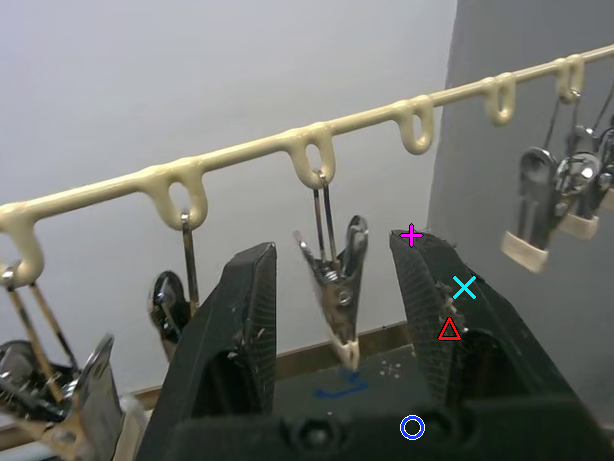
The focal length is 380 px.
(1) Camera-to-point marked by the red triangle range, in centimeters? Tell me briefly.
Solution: Depth: 6.7 centimeters.
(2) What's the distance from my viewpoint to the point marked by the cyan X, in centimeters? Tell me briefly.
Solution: About 7.3 centimeters.
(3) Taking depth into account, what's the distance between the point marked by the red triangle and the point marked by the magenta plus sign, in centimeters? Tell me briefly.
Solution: Just about 3.2 centimeters.
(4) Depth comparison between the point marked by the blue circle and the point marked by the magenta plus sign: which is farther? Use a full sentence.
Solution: That would be the point marked by the magenta plus sign.
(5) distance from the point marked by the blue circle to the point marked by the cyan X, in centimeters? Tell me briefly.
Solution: Roughly 3.0 centimeters.
